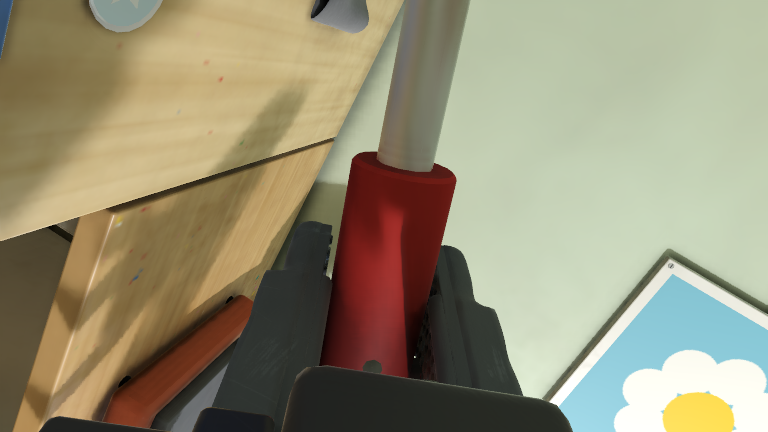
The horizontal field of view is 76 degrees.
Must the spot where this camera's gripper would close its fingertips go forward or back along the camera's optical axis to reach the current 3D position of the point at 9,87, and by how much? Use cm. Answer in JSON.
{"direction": "forward", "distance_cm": 10.2}

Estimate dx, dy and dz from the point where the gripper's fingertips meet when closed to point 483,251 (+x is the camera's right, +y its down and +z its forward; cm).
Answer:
(18.7, 4.8, 75.3)

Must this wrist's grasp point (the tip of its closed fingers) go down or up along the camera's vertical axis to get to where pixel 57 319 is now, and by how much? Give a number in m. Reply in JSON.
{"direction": "down", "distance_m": 0.078}

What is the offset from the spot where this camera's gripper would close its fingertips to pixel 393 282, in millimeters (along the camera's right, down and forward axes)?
(5, -2, -41)

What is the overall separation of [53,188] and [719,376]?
1.00 metres

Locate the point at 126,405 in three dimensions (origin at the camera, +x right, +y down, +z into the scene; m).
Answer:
(-0.312, 0.230, 0.598)

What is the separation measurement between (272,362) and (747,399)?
1034 millimetres

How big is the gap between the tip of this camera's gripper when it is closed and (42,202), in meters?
0.28

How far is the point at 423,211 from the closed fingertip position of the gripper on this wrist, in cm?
5.1

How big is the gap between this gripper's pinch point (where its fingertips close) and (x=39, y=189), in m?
0.27

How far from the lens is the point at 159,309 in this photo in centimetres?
60.7

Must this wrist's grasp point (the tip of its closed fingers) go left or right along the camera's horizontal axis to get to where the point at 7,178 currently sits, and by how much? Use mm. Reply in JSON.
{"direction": "left", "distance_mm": 218}

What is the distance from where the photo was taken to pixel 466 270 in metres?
0.14

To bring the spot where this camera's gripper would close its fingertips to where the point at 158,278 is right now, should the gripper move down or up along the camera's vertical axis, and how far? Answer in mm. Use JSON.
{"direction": "down", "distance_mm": 53}

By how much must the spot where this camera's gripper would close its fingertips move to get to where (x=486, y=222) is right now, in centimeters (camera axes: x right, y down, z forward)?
(18.9, -0.6, 73.8)

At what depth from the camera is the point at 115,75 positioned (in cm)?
32.3

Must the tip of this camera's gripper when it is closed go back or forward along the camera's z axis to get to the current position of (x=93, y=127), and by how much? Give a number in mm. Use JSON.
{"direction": "forward", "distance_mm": 174}

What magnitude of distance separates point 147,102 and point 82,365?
30.5 centimetres

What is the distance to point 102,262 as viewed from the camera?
43.2 centimetres

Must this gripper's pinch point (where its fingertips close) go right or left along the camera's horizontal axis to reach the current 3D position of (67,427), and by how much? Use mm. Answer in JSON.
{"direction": "left", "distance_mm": 38}
